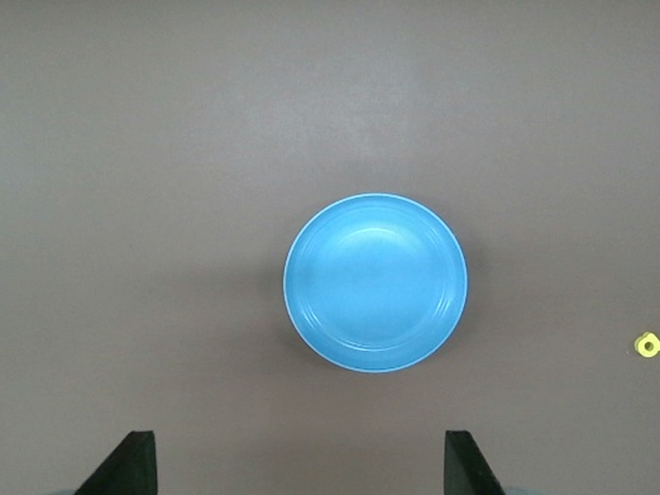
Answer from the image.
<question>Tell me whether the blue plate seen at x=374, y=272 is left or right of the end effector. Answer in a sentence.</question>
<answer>The blue plate seen at x=374, y=272 lies to the gripper's right.</answer>
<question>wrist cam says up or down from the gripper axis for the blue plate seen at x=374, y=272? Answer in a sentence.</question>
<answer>In this camera frame, the fingers aim at the blue plate seen at x=374, y=272 once they move up.</answer>
